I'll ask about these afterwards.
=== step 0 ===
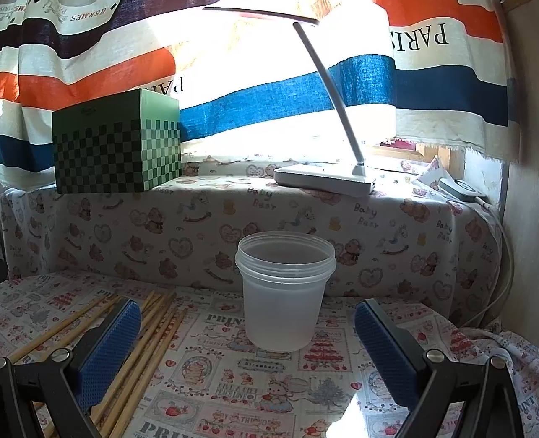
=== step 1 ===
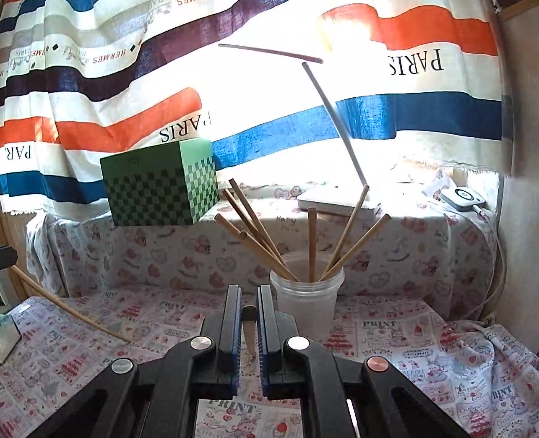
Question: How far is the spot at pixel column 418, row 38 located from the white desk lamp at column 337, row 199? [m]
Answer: 0.305 metres

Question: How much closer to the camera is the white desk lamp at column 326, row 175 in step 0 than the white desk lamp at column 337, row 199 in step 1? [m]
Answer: 0.087 metres

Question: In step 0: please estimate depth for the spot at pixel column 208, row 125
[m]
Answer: 0.415 metres

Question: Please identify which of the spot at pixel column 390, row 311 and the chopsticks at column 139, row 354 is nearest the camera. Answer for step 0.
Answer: the chopsticks at column 139, row 354

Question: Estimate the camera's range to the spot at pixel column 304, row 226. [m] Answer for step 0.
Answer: 0.319 metres

